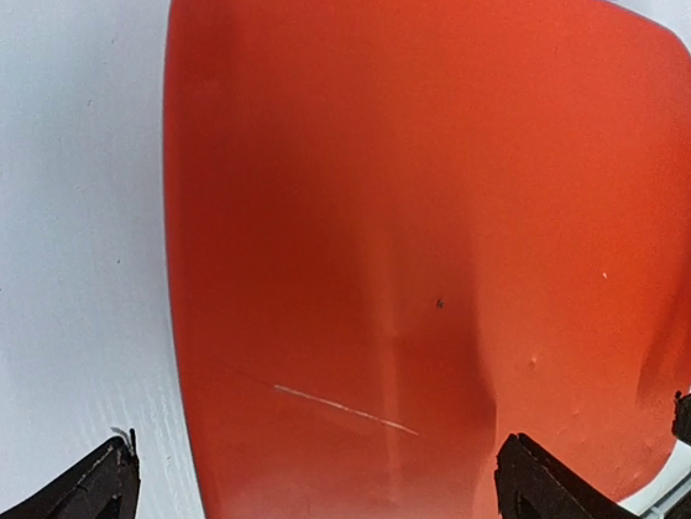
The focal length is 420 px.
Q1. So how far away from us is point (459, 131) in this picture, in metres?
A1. 0.141 m.

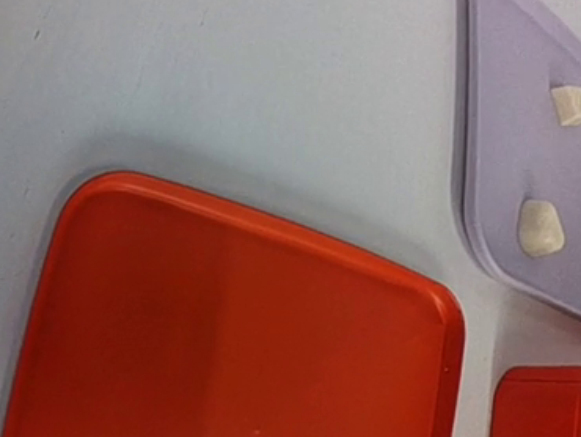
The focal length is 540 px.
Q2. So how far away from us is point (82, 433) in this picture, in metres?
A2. 0.156 m.

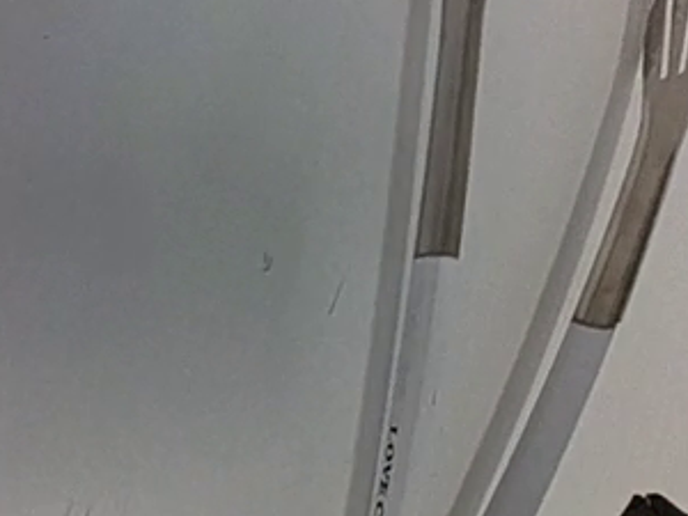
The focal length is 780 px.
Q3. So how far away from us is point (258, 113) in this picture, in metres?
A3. 0.201 m.

